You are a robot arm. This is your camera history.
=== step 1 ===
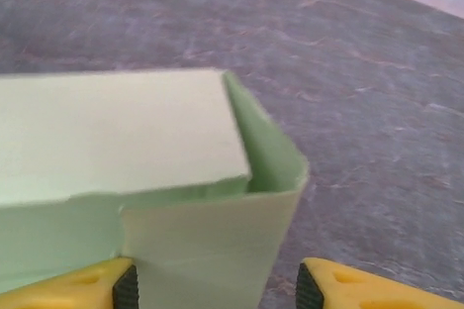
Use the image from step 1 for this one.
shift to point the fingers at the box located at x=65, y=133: 35 millimetres left; 33 millimetres up
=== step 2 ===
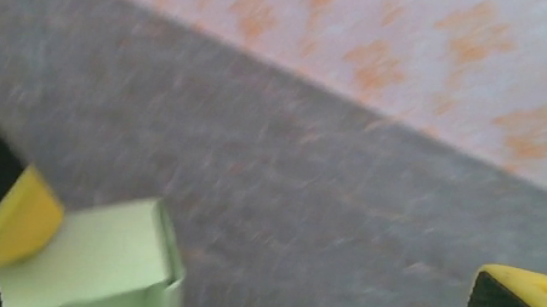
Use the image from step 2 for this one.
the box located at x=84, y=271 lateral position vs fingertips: 52 millimetres left
